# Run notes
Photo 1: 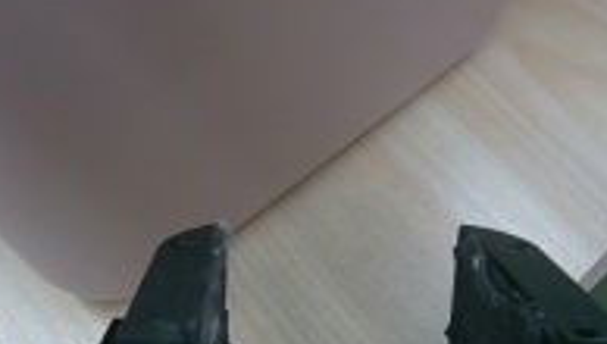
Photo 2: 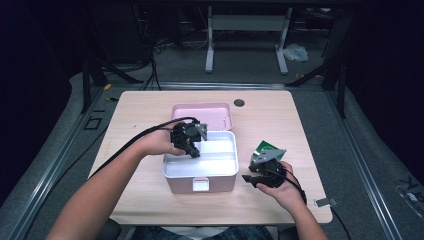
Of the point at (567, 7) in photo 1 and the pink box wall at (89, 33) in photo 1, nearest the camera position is the pink box wall at (89, 33) in photo 1.
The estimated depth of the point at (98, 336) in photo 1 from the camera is 15.9 centimetres.
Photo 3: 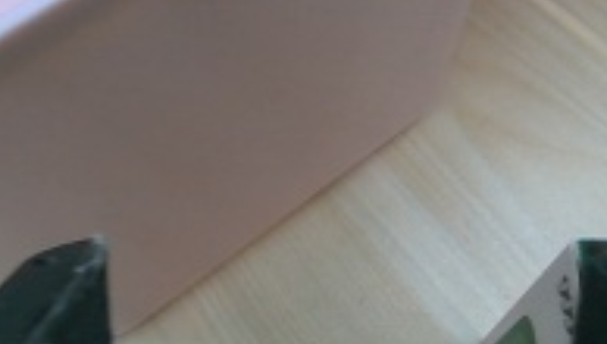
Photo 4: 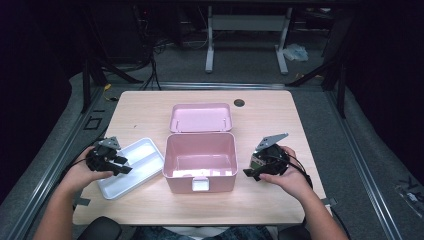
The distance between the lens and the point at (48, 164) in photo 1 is 10.8 centimetres.
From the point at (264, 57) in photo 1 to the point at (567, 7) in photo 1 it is 12.4 centimetres.
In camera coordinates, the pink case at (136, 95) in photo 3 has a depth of 11.4 centimetres.
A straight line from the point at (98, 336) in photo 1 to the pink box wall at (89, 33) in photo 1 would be 9.1 centimetres long.
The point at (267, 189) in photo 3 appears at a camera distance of 18.2 centimetres.
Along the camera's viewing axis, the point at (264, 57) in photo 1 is 12.6 centimetres out.
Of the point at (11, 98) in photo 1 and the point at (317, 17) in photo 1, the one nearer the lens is the point at (11, 98) in photo 1.
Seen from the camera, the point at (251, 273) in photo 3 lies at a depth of 20.2 centimetres.
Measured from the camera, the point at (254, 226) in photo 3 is 19.6 centimetres away.
